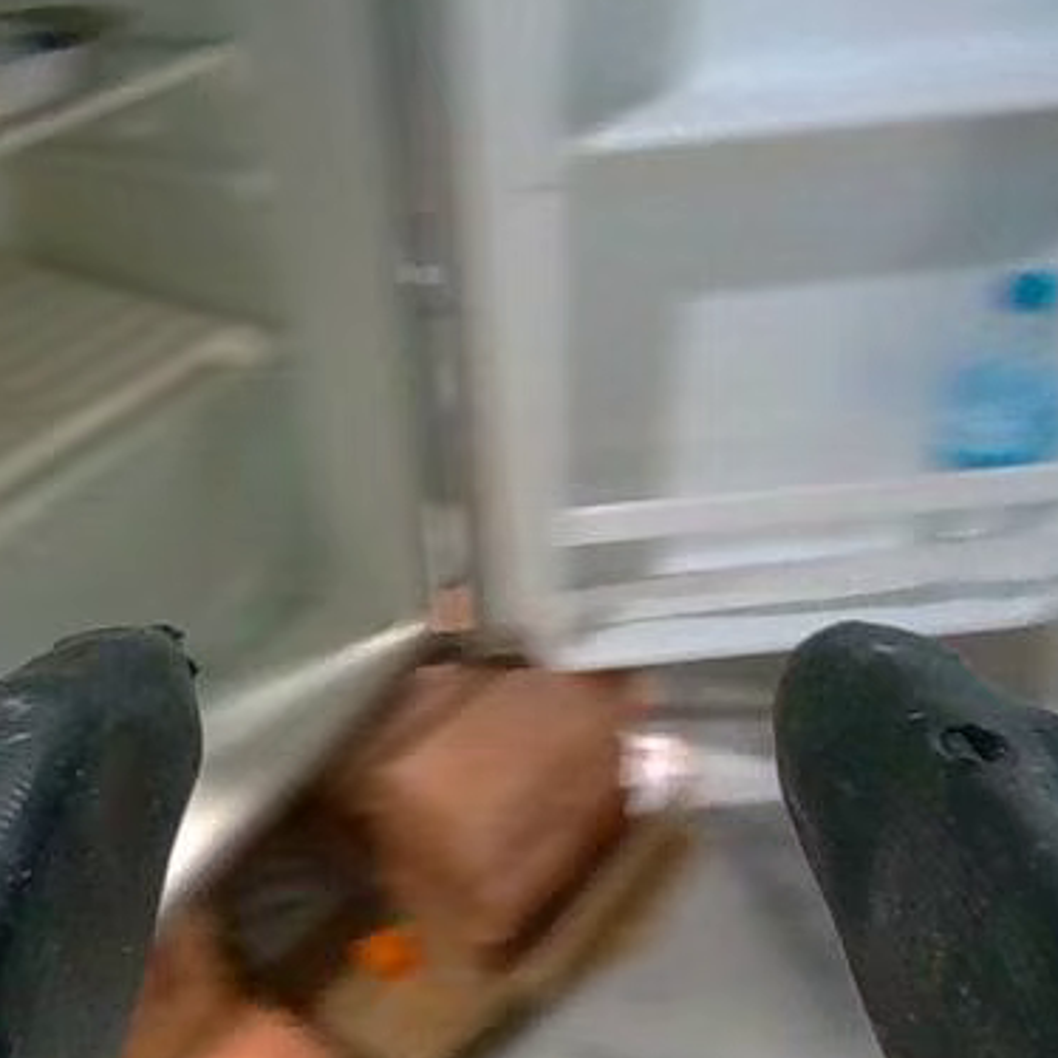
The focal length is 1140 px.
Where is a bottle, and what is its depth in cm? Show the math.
Position in the image: (1011, 408)
Edges: (1007, 281), (1007, 465)
Size in the image = 465 − 281 = 184 px
Actual size ≈ 11.4 cm
Depth = focal length × actual size / size in the image = 1140 × 11.4 / 184 = 70.6 cm
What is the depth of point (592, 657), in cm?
80.0
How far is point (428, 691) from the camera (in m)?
0.917
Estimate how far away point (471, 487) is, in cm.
78.4
